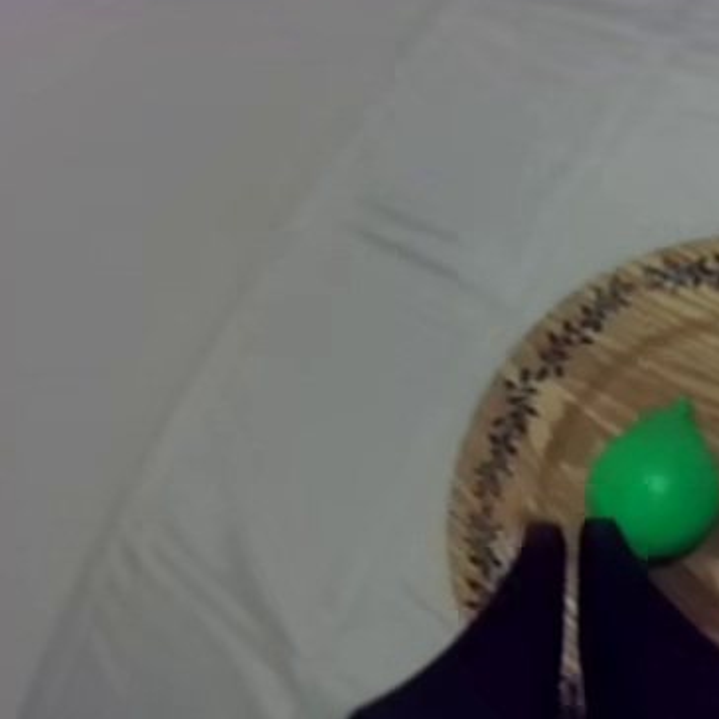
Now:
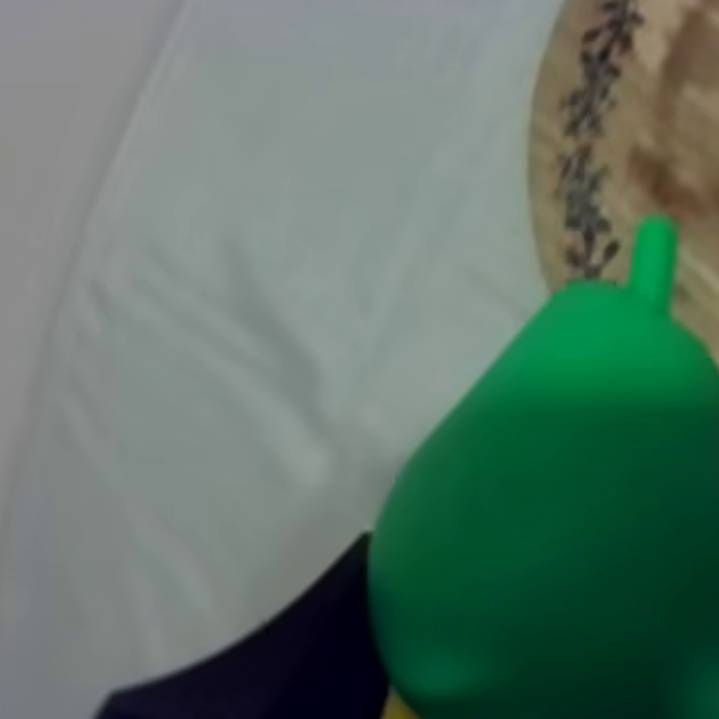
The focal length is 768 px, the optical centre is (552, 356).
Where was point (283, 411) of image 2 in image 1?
[266, 667]
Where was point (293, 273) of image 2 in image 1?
[280, 568]
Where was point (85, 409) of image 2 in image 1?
[107, 639]
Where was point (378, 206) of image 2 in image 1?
[345, 529]
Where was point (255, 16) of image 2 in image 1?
[264, 363]
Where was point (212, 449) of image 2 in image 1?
[208, 686]
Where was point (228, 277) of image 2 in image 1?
[231, 562]
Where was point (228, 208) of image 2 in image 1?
[235, 510]
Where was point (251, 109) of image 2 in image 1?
[257, 438]
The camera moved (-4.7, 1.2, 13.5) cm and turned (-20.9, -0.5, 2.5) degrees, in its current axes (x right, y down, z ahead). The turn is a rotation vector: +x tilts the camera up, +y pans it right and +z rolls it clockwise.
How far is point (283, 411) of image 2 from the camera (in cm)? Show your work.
In image 1: (266, 667)
Lens distortion: too large to triangulate
Depth by eye ~ 36.6 cm
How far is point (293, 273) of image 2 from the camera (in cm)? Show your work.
In image 1: (280, 568)
Lens distortion: too large to triangulate
Depth by eye ~ 36.5 cm
